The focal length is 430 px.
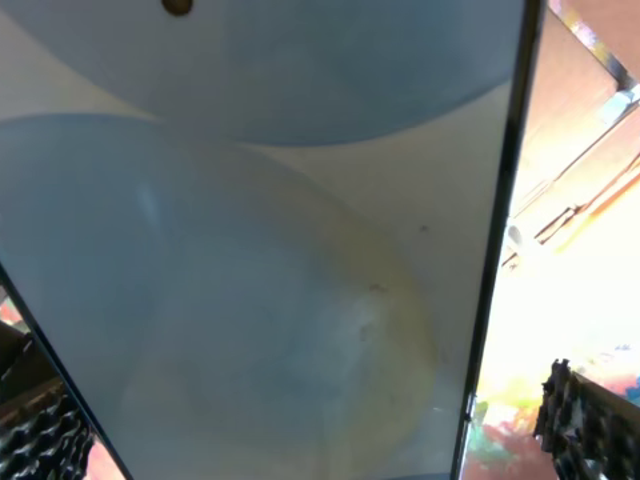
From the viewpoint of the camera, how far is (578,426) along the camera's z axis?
0.274ft

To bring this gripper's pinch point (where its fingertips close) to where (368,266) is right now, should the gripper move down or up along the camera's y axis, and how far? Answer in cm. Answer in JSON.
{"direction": "up", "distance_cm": 3.0}

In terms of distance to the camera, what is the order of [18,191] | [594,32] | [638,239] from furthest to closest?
[638,239]
[594,32]
[18,191]

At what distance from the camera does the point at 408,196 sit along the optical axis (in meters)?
0.063

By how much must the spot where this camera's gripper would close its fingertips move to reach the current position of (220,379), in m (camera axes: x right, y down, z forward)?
(-0.014, -0.009, -0.017)

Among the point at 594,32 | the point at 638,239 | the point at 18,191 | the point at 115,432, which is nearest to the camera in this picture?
the point at 18,191

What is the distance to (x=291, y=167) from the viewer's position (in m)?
0.060

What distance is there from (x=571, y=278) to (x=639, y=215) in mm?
209

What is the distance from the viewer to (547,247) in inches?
42.08

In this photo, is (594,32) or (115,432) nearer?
(115,432)

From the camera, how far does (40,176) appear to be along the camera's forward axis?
0.059 m

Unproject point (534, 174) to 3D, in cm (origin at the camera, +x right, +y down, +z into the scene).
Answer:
(48.3, -14.9, 99.1)

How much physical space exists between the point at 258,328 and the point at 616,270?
1.291 meters

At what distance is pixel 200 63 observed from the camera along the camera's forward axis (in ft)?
0.176

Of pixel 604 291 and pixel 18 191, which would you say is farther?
pixel 604 291

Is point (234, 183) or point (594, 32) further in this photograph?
point (594, 32)

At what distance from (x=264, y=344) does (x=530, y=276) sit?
45.78 inches

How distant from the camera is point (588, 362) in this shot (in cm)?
125.4

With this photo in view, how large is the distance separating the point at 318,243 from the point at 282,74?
0.081 feet

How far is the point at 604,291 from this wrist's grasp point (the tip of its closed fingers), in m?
1.289

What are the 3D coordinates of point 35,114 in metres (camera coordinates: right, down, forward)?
(-0.037, -0.017, 0.055)

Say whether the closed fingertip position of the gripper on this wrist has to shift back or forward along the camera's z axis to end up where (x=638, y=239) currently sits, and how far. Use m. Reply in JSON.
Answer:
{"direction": "forward", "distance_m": 0.979}

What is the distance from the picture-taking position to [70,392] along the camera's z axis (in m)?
0.079

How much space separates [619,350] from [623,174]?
53.7cm

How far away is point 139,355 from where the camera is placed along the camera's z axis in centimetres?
7.5

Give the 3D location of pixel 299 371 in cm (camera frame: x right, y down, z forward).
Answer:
(-0.4, 2.4, 7.8)

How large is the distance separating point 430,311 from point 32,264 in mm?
64
